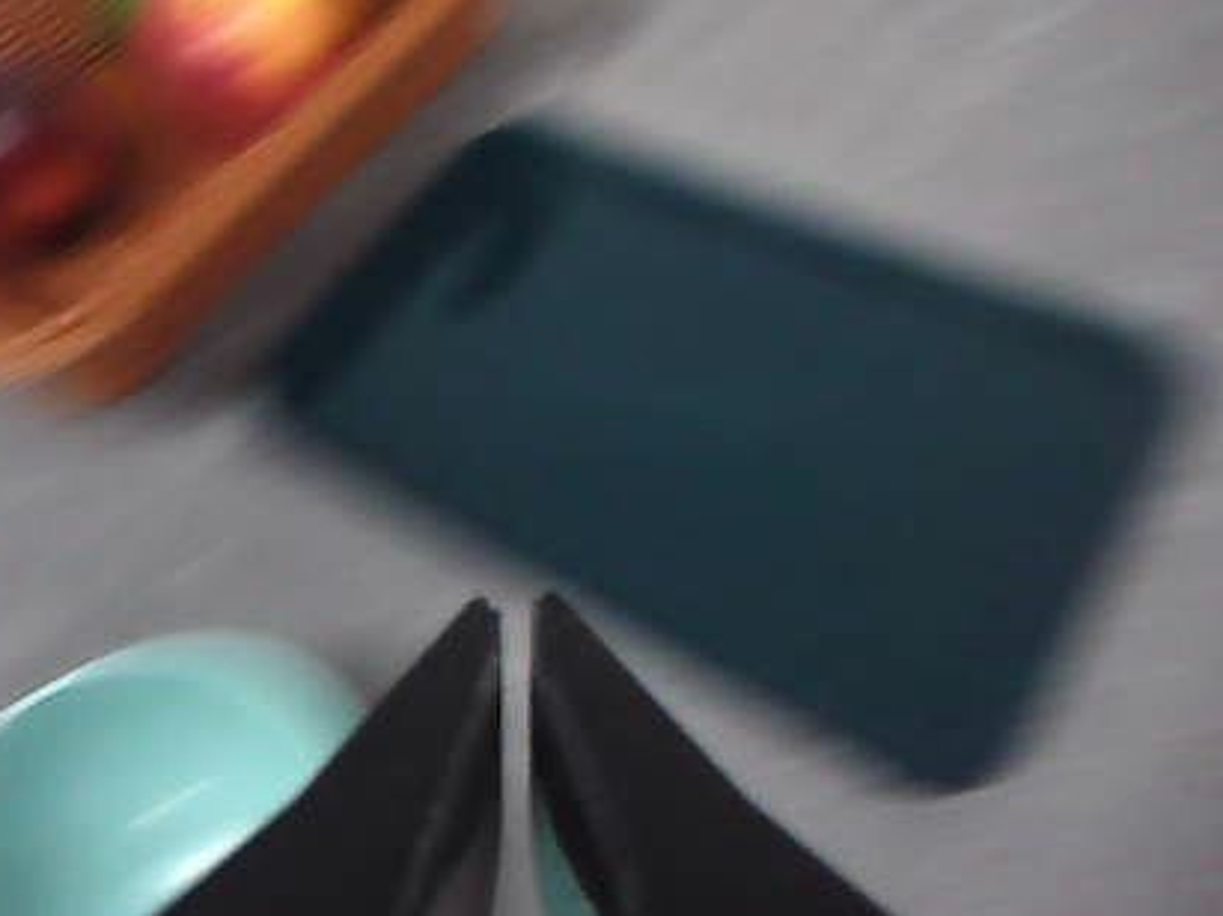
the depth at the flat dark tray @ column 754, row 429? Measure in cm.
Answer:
Around 41.7 cm.
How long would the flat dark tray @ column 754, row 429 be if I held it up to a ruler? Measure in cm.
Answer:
Around 26.3 cm.
